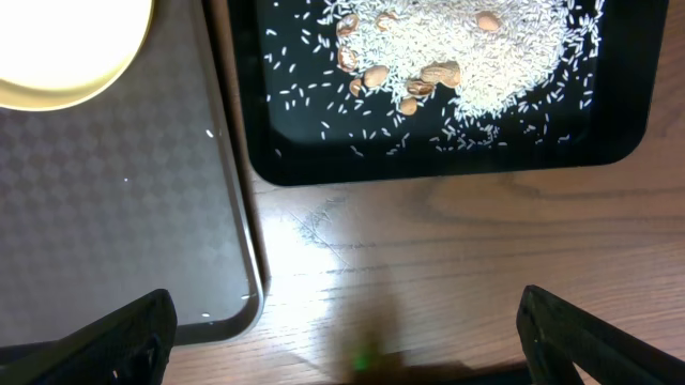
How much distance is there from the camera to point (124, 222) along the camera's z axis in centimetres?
28.9

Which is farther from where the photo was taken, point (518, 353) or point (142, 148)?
point (518, 353)

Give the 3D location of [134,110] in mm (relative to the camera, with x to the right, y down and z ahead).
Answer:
(-157, -61, 264)

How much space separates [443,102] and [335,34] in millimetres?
95

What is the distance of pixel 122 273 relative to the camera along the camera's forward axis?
30.1cm

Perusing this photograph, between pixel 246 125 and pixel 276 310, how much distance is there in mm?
174

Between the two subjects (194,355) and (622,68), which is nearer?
(622,68)

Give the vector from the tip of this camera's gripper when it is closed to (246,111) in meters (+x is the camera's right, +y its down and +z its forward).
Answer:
(-0.064, -0.090, 0.145)

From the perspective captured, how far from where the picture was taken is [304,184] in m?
0.246

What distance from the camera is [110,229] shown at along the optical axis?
0.951 feet

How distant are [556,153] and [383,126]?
139 millimetres

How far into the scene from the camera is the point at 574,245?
0.305 meters

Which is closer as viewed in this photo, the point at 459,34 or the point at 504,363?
the point at 459,34

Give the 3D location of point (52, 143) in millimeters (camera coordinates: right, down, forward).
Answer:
(-224, -37, 269)

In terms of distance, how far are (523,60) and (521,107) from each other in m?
0.034

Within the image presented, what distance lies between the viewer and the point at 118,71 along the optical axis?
0.820 ft

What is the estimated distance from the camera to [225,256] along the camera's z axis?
29.8 cm

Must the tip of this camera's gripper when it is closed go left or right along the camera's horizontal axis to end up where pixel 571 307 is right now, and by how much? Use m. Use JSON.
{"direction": "right", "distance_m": 0.052}

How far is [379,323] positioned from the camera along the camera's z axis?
324 mm

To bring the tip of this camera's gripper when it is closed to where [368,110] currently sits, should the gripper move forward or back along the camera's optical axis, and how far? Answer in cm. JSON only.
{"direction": "forward", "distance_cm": 17.1}

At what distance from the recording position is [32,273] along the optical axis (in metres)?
0.299

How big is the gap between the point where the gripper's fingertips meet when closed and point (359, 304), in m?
0.234

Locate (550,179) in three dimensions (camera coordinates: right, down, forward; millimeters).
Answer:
(176, -10, 288)

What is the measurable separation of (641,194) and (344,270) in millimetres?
262

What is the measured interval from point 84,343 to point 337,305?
268mm
